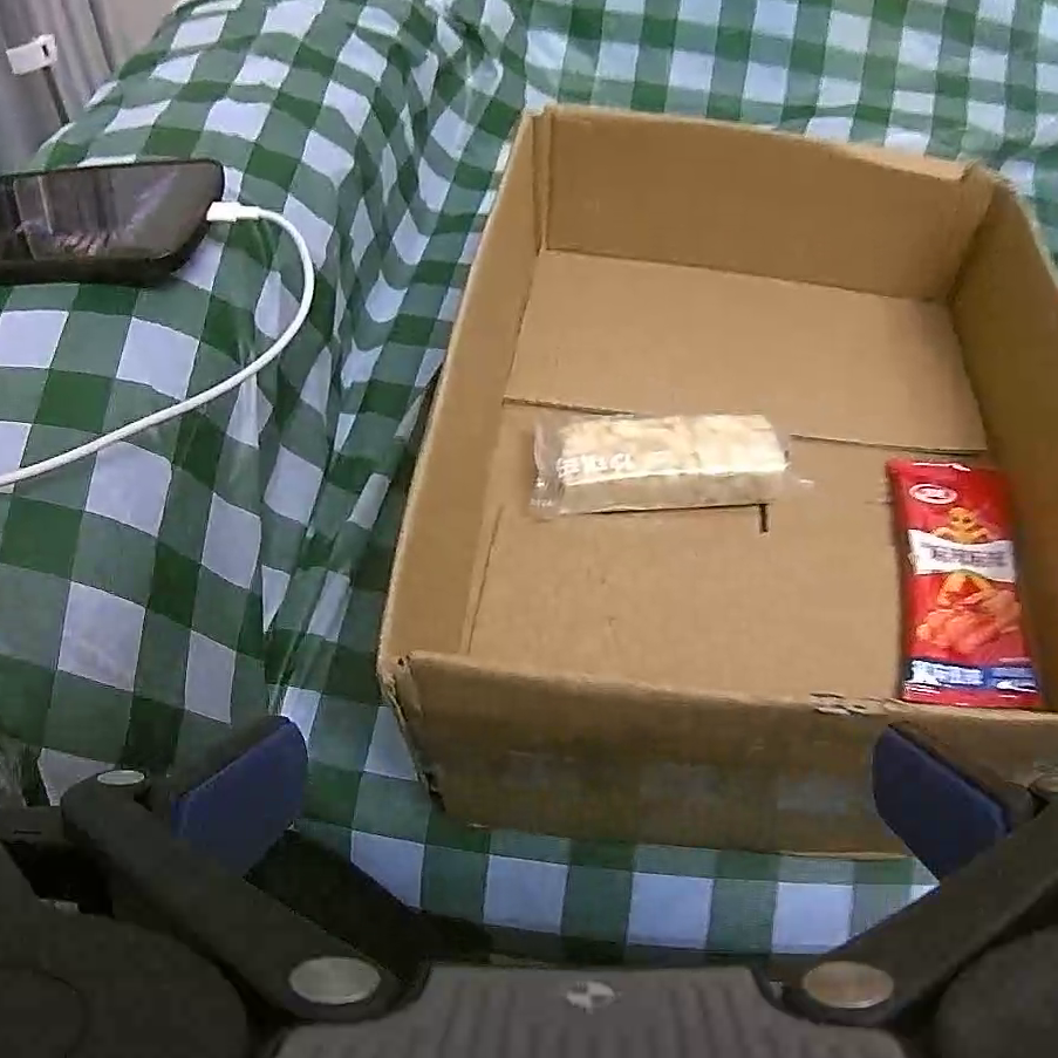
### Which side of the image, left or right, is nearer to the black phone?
left

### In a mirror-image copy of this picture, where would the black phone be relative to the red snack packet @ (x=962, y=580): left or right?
right

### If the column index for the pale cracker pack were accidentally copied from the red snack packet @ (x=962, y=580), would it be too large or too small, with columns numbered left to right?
too large

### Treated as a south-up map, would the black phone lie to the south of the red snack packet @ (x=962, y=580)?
yes

